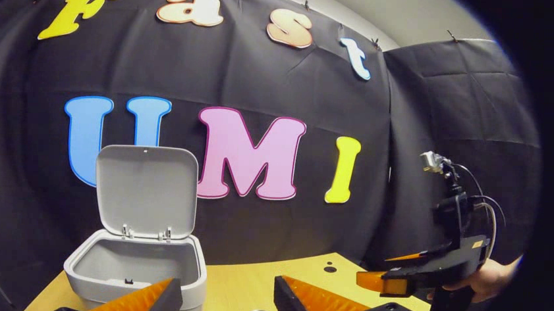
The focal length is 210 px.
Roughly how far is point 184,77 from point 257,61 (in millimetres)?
249

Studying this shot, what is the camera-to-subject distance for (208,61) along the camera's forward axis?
1.873 ft

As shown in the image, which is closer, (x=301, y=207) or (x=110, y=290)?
(x=110, y=290)

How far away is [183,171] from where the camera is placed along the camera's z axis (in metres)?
0.352

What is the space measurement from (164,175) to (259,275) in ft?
1.901

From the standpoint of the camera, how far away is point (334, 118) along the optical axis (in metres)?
0.804

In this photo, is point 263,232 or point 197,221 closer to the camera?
point 197,221

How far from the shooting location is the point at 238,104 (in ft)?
2.045

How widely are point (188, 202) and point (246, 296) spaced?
0.432 meters

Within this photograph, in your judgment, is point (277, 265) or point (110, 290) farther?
point (277, 265)

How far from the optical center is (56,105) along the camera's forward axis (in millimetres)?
339

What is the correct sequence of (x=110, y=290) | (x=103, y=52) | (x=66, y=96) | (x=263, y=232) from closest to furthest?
(x=110, y=290)
(x=66, y=96)
(x=103, y=52)
(x=263, y=232)

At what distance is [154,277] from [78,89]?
0.630 meters

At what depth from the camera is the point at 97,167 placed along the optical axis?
0.879 ft

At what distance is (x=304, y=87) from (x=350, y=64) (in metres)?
0.332

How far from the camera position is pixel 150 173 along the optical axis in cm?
32.2

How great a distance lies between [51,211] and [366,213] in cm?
136.7

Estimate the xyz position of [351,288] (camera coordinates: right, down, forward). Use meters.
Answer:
(0.316, 0.535, 0.598)

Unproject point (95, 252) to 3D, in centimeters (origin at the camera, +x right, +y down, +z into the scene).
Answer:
(-32.0, 19.7, 23.5)

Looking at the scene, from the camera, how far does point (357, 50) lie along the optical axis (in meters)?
0.877

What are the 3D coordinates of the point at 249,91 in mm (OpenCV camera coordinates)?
(-77, -231, 638)

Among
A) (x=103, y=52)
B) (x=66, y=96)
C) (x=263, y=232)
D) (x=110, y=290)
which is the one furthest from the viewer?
(x=263, y=232)

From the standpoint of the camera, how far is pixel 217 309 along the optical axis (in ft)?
1.382
